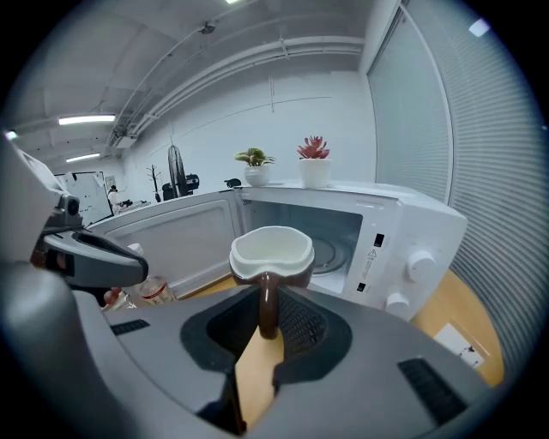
[request] Identify the one closer to the camera: the spot at (375, 297) or the thin brown handle. Write 'absent' for anything that's not in the picture.
[reply] thin brown handle
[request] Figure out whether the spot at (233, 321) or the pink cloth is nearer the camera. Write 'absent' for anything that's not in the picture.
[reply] absent
[request] Work out how far the spot at (313, 214) is from the camera's viewpoint. (in millimetres)
[reply] 507
[request] Find the distance between the spot at (202, 216) and the camera. (in millimetres)
[reply] 285
